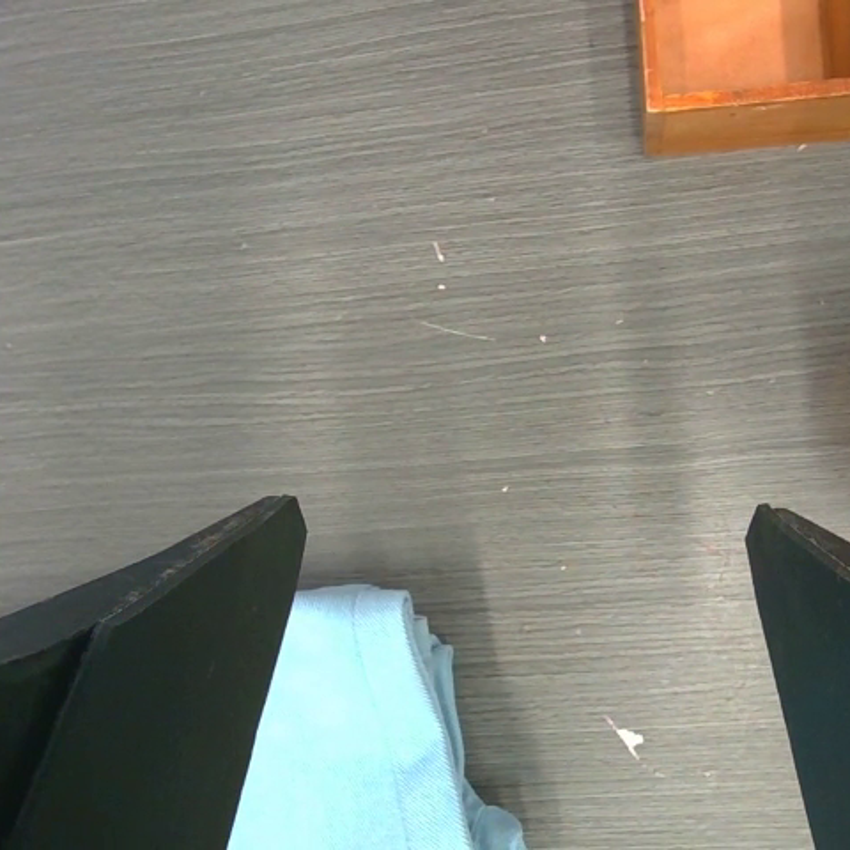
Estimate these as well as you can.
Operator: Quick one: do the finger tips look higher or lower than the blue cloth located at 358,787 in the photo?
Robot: higher
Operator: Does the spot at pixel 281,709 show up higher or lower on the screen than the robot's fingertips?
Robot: lower
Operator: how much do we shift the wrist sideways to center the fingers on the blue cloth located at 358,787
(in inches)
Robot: left 2.6 inches
